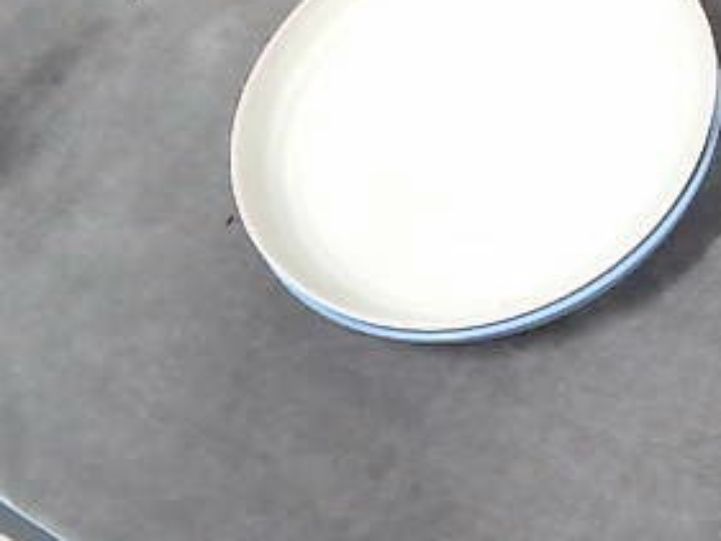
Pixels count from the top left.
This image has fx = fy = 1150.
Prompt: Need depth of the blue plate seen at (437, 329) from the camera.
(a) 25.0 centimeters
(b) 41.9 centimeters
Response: b

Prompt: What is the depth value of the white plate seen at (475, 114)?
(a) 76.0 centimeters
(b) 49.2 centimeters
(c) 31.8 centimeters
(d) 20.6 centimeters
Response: b

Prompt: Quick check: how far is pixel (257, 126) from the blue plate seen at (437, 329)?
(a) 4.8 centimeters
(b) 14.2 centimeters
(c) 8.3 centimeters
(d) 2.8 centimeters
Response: b

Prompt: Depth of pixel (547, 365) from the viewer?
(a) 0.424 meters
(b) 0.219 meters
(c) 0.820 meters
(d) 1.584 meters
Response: a

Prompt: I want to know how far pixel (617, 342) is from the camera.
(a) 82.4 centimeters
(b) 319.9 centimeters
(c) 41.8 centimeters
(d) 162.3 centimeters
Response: c

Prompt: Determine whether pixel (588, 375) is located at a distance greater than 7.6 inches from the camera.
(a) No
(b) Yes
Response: b

